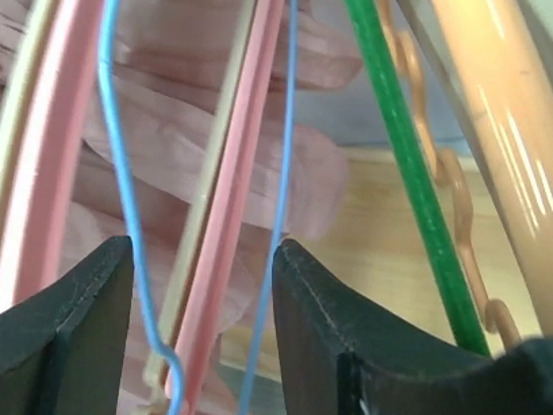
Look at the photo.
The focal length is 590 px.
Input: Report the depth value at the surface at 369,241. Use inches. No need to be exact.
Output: 24 in
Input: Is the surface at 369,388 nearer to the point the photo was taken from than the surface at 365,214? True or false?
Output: true
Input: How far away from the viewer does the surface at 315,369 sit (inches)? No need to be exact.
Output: 4 in
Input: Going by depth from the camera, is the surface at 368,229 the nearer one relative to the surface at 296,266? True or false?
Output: false
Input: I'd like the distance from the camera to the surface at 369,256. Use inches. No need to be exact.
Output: 24 in
